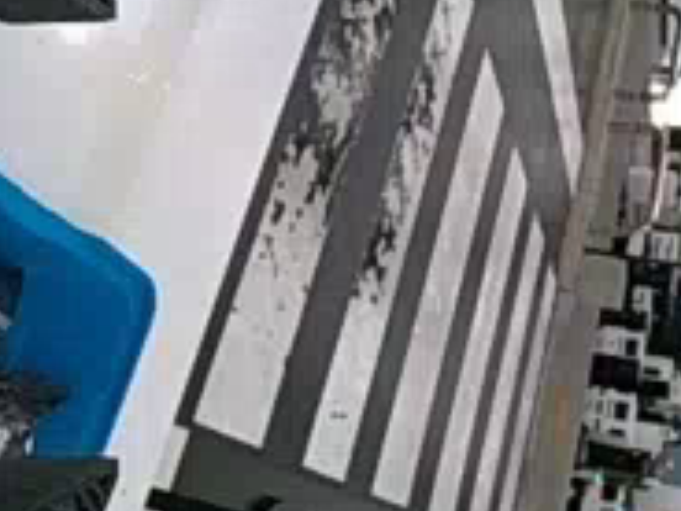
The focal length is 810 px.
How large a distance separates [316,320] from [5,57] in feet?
7.242

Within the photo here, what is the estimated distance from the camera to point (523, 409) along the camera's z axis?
6.212 meters

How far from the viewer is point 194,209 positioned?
69.4cm

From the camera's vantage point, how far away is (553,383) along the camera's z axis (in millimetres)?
7234

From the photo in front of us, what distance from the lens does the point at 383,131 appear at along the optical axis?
9.742 ft

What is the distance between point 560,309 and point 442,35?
4.181 meters

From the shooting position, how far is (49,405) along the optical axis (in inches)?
19.32

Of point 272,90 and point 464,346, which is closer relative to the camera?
point 272,90

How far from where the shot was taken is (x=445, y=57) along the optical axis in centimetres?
350.3

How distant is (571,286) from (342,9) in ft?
16.343

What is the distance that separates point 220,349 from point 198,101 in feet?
5.079

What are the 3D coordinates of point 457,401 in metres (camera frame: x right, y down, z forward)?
(0.647, 0.804, 4.406)

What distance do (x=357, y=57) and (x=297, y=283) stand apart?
2.605 feet

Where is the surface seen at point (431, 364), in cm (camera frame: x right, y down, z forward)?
(44.4, 52.8, 388.1)

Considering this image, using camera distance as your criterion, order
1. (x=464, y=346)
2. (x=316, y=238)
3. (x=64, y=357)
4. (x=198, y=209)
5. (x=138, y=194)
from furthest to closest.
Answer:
(x=464, y=346)
(x=316, y=238)
(x=198, y=209)
(x=138, y=194)
(x=64, y=357)

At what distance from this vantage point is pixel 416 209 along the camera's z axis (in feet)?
11.089

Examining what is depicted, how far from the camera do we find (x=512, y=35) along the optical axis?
14.652 ft

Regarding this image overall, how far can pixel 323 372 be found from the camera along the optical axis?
277.2 cm

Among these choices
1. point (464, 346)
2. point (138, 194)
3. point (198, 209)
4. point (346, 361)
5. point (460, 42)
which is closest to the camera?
point (138, 194)

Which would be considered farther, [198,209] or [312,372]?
[312,372]

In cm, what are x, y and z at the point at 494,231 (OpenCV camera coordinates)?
(90.6, -14.1, 466.0)

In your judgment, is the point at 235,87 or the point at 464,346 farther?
the point at 464,346

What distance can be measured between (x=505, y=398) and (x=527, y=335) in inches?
23.35
